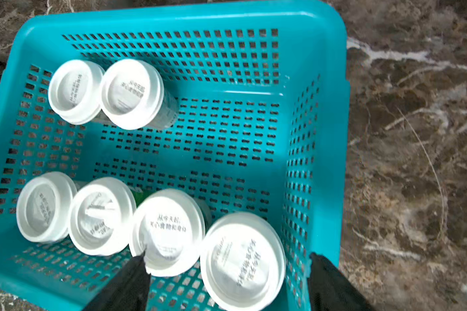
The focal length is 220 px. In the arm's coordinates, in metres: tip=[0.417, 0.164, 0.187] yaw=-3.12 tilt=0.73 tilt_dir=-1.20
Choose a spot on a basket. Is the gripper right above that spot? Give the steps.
Basket: at (249, 61)
Where the gripper would land: (259, 228)
Error right in the image ~ -0.010 m
Error up in the image ~ 0.152 m
Image right, in the arm's axes = (cos(yaw), sin(yaw)) = (cos(-3.12), sin(-3.12)) = (-1.000, -0.022)
Image up, in the arm's axes = (-sin(yaw), cos(yaw)) = (0.022, -1.000)
Move = error right * image right + error up * image up = -0.010 * (-1.000, -0.022) + 0.152 * (0.022, -1.000) = (0.013, -0.152) m
Goal = tip + move = (0.417, 0.164) + (0.013, -0.152) = (0.430, 0.012) m
Length of the move = sqrt(0.013**2 + (-0.152)**2) = 0.153 m
Lined up (within 0.02 m)? 0.153 >= 0.02, so no
